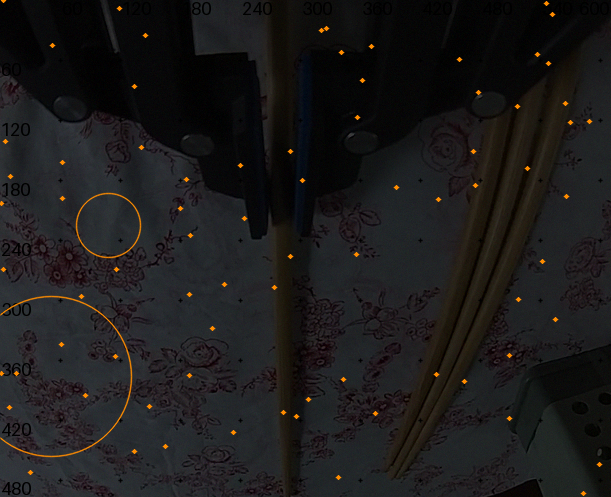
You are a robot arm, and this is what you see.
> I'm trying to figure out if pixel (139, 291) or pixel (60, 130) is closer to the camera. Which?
Pixel (60, 130) is in front.
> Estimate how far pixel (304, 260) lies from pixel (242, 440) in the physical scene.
roughly 11.3 centimetres
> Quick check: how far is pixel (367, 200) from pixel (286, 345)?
The distance is about 6.6 centimetres.
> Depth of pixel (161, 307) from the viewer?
Approximately 15.0 centimetres.
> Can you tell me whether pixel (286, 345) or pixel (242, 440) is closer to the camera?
Pixel (286, 345) is closer.
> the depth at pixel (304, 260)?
Its depth is about 14.5 centimetres.
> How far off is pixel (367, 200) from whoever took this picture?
13.5 centimetres.
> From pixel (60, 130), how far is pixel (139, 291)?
My estimate is 6.7 centimetres.
